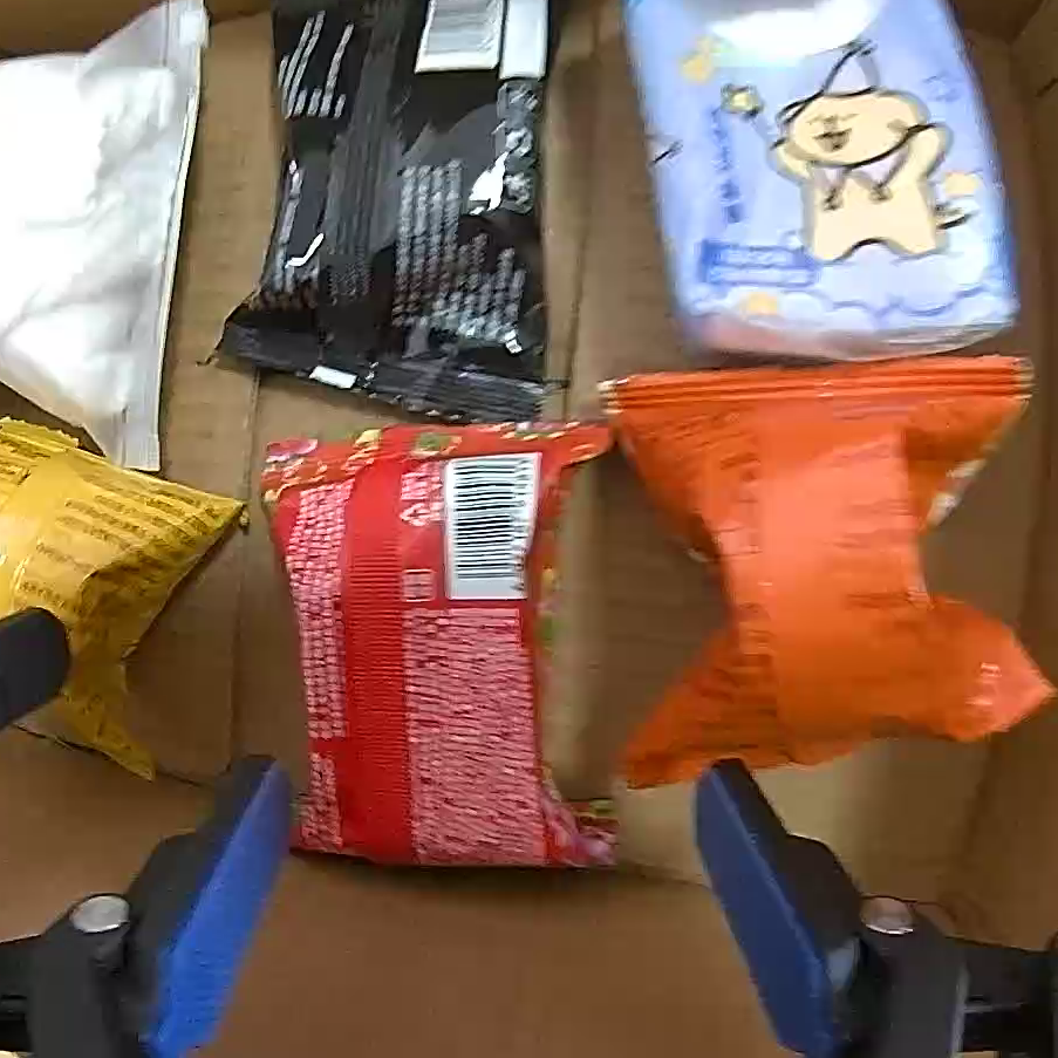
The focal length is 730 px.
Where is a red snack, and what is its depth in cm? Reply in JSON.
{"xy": [425, 640], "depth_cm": 14.2}
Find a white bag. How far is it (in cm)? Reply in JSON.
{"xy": [26, 218], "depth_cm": 11.0}
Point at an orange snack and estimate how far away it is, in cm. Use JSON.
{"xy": [825, 558], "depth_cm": 10.5}
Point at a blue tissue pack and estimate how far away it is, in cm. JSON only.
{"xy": [825, 136], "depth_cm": 10.0}
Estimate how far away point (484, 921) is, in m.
0.15
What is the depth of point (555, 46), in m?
0.12
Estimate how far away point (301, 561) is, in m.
0.15
